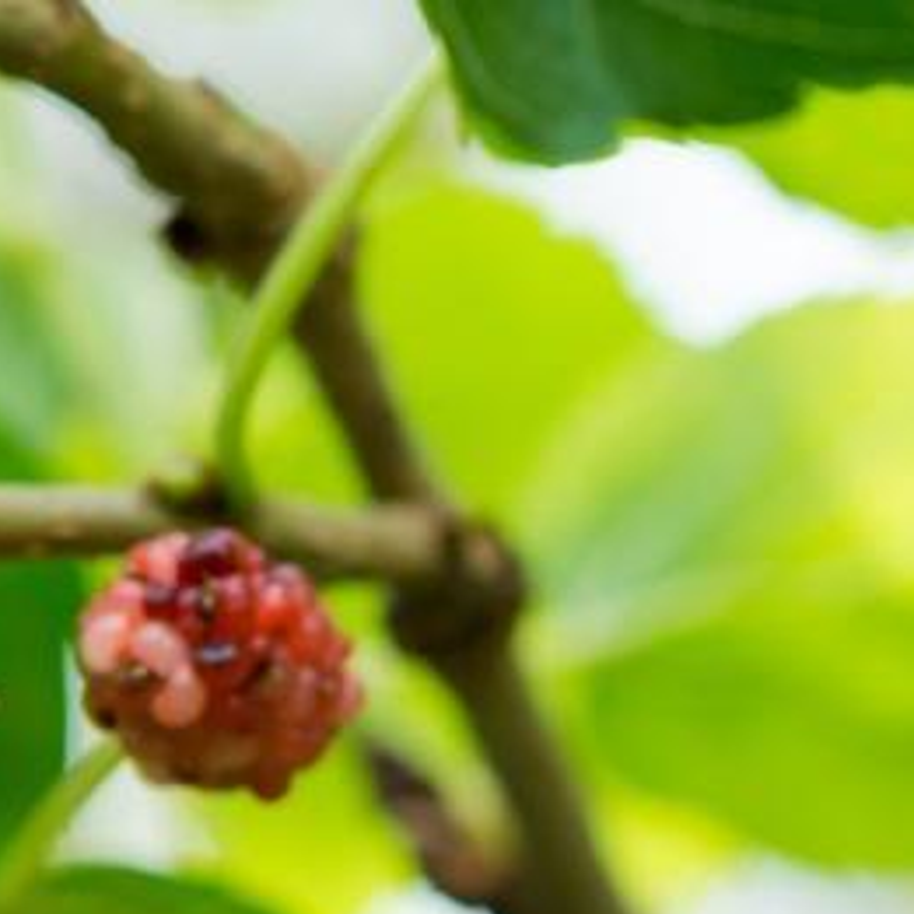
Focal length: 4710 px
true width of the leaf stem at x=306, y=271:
0.002 metres
